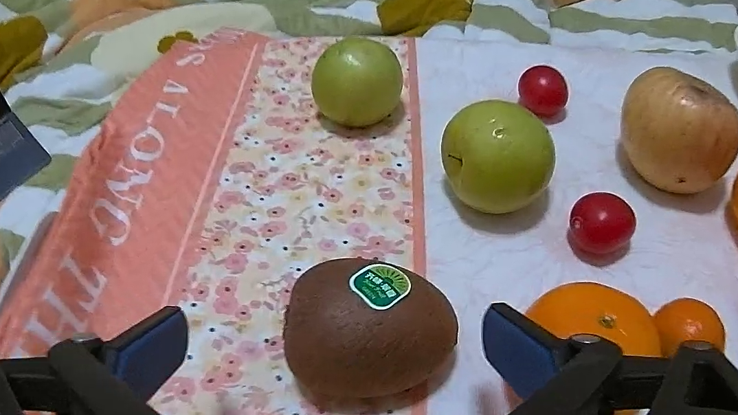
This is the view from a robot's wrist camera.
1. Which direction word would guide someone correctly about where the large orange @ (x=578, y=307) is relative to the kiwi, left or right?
right
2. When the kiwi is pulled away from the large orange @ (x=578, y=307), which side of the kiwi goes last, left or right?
right
